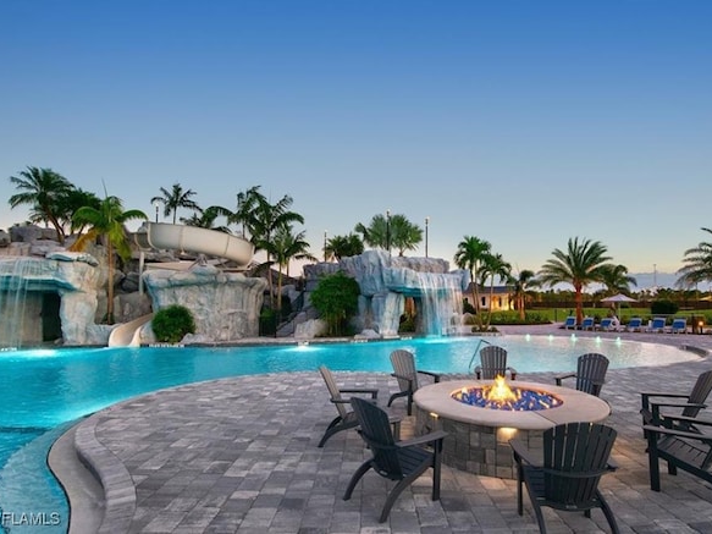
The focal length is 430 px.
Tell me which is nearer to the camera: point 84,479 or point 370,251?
point 84,479

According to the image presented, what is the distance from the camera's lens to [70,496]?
441 centimetres

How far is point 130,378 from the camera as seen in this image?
13119mm

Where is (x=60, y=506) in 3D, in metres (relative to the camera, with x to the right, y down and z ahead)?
(-2.94, 2.39, 4.36)

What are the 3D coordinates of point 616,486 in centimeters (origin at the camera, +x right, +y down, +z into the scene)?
(255, 216, 419)

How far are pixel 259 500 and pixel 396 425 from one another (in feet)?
5.48

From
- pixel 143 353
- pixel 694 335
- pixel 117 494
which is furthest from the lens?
pixel 694 335

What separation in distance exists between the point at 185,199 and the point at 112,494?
3796cm

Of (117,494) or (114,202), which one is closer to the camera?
(117,494)

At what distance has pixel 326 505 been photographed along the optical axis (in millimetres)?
3831

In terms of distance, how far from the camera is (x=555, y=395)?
18.6ft

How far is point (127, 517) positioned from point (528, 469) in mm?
3360

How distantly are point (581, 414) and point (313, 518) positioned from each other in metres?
3.17

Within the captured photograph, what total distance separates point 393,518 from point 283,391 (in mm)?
5727

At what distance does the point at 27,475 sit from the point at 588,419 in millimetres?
6542

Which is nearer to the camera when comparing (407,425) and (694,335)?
(407,425)

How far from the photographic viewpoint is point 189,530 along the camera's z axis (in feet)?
11.2

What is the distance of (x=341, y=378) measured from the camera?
10.8 m

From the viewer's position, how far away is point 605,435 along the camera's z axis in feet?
10.5

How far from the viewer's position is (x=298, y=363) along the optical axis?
636 inches

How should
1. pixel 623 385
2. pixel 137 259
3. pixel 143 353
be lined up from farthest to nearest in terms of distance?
pixel 137 259 → pixel 143 353 → pixel 623 385

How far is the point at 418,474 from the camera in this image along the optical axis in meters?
3.73

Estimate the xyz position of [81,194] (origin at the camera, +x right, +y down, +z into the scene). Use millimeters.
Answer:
(-20258, -5302, 32257)
